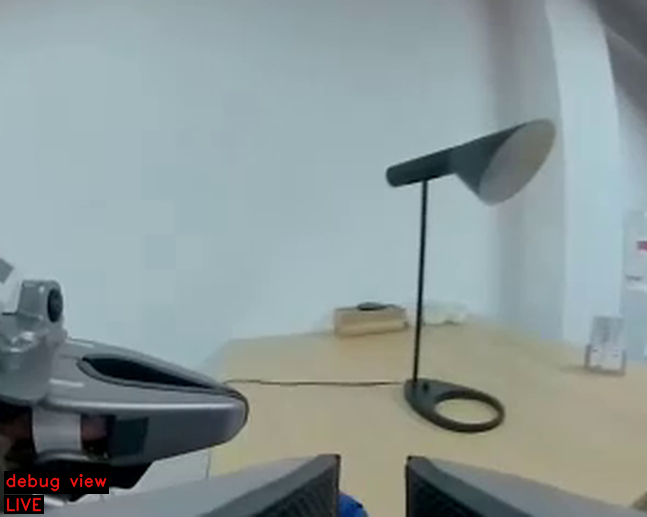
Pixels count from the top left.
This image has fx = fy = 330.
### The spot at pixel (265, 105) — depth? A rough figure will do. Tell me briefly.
Depth: 117 cm.

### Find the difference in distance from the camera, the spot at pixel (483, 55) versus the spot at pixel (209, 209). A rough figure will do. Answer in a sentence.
Depth difference is 22 cm.

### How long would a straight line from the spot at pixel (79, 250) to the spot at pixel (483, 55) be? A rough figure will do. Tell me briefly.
approx 186 cm

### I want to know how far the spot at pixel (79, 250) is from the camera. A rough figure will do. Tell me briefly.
Maybe 105 cm.

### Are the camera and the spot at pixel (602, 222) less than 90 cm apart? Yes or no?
No.

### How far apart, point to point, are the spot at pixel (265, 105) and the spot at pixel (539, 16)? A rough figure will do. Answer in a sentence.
It comes to 133 cm.

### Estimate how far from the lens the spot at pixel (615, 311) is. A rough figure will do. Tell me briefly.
Somewhere near 124 cm.

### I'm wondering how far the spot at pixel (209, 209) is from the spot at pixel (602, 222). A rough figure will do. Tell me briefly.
Around 168 cm.

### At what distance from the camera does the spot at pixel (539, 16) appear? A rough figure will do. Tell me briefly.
Looks like 119 cm.

